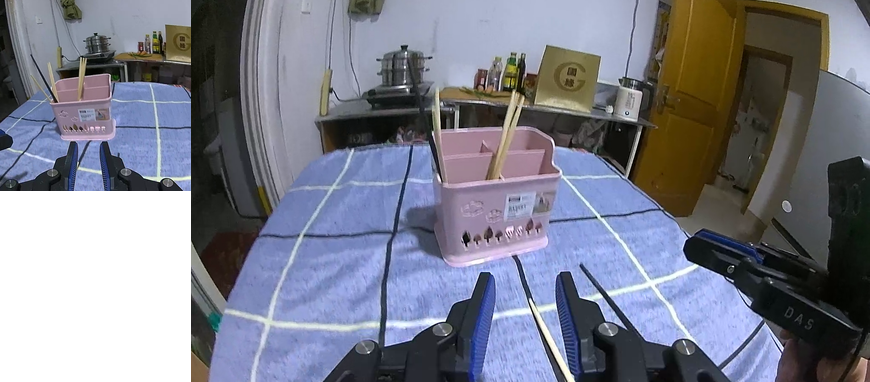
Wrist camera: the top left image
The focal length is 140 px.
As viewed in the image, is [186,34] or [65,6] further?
[65,6]

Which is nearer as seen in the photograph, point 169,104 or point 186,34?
point 169,104

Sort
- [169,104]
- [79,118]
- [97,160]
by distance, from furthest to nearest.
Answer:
[169,104], [79,118], [97,160]

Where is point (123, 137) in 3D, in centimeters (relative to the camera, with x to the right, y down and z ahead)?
(7.0, 10.1, 32.5)

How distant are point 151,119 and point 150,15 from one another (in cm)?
141.6

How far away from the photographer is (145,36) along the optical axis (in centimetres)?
141.5

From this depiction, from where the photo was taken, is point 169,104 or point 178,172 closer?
point 178,172

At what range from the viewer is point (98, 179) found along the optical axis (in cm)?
22.6

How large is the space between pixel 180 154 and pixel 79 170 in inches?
8.69

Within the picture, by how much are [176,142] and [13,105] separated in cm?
286.2

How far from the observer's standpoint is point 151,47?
141.7cm

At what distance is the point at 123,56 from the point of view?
1.265 meters

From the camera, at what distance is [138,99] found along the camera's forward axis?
49.7 cm

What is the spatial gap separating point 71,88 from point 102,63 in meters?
0.957

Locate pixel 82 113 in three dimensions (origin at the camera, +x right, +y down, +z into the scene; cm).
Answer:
(-3.0, 4.1, 31.3)

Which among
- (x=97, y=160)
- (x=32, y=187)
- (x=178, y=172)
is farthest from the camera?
(x=97, y=160)

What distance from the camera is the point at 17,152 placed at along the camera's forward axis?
1.029ft

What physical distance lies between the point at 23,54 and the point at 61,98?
108.5cm

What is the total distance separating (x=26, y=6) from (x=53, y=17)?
39.0 cm

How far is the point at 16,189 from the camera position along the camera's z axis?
0.053 meters

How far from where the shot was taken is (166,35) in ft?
3.191

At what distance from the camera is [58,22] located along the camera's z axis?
1437mm

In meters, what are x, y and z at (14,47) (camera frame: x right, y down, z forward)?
(-0.808, -0.519, 1.185)
